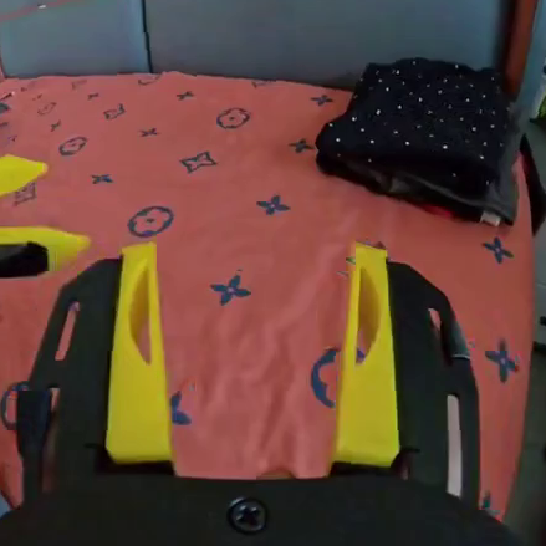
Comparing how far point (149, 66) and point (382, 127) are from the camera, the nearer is point (382, 127).
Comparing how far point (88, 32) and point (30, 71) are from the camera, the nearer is point (88, 32).
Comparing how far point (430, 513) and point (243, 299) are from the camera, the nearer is point (430, 513).
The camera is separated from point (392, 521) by 47 mm.
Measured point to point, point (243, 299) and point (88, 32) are 1125 mm apart.
